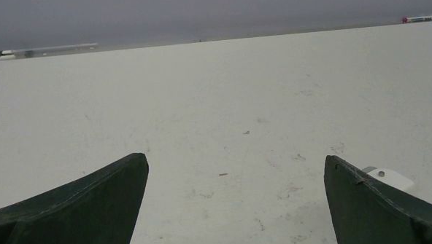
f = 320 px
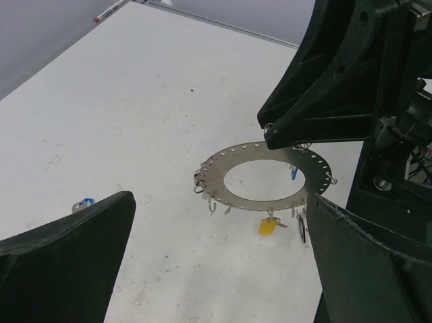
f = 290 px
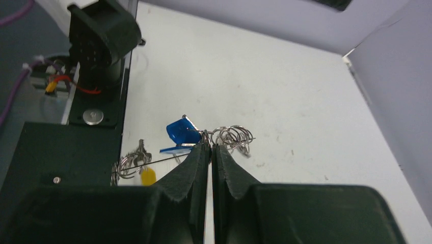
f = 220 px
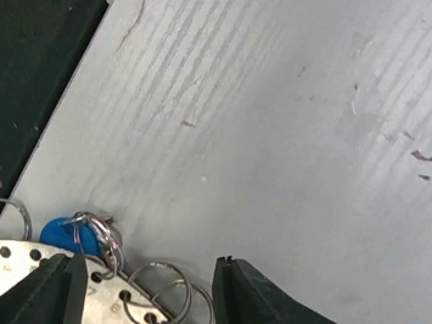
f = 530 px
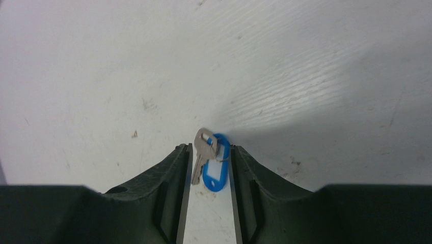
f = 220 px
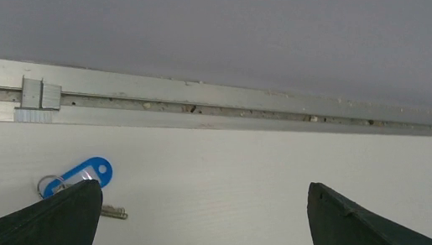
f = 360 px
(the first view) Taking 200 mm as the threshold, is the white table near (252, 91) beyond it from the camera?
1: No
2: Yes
2
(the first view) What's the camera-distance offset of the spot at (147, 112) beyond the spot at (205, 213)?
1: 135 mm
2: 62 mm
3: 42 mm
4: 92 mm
1
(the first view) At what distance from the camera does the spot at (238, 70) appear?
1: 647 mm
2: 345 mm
1
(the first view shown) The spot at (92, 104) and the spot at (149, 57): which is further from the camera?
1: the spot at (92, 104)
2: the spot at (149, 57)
2
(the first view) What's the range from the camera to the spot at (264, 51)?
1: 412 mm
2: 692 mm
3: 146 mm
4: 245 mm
2
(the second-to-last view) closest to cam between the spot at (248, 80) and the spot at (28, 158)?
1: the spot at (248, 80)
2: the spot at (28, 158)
1
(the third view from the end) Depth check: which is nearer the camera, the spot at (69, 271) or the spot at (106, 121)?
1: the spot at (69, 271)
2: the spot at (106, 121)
1
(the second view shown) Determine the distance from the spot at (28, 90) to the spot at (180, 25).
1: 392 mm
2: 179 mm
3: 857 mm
1
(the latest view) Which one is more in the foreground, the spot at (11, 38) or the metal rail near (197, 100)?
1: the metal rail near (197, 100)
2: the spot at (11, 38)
2
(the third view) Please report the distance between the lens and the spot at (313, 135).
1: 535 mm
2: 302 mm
1
